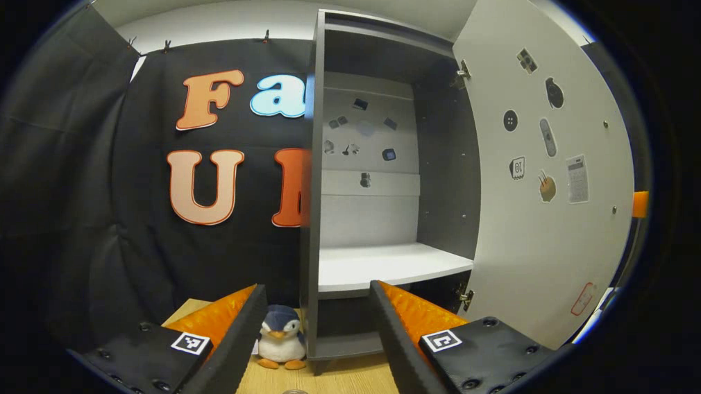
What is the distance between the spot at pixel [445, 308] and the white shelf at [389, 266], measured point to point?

Approx. 22.6cm

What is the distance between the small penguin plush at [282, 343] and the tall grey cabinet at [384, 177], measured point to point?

Approx. 58.4cm

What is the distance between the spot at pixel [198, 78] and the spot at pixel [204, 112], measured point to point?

Approx. 22.5cm

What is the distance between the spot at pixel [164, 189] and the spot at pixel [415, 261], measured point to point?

Approx. 91.8cm

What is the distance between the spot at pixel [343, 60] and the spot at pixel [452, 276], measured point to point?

Approx. 70.9cm

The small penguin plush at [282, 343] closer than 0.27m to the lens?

No

